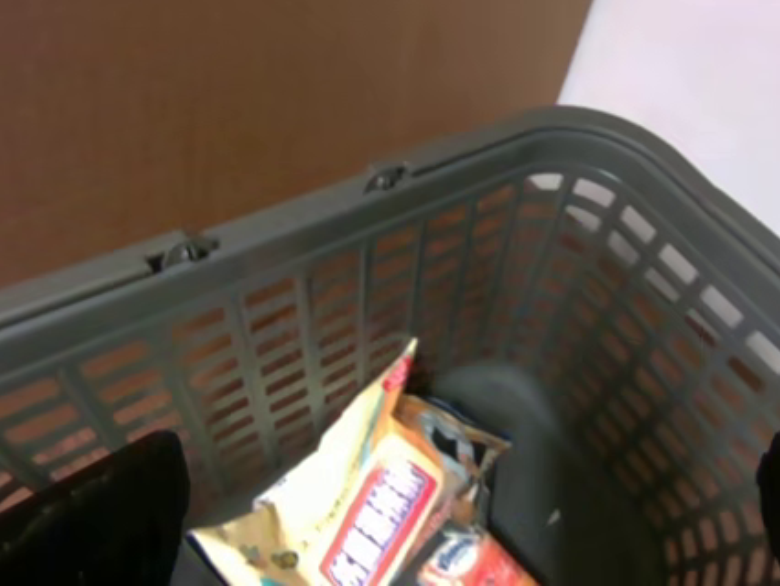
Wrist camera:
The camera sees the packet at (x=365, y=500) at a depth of 0.362 meters.
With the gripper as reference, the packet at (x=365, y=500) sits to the left.
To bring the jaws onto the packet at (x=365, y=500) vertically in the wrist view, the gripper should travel 0.221 meters down.
